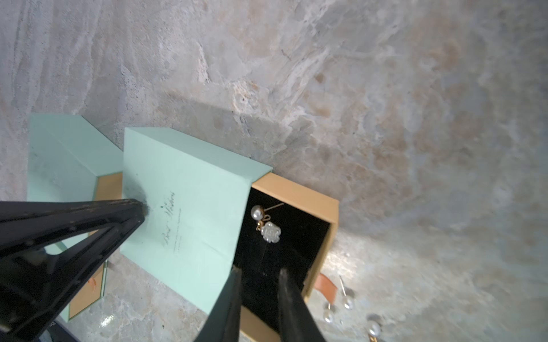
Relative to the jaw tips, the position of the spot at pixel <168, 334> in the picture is lower.
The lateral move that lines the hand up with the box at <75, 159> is 15 cm to the left.
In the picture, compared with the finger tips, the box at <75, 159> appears higher.
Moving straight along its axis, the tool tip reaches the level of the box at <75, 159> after 7 cm.
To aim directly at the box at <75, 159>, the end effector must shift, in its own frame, up.
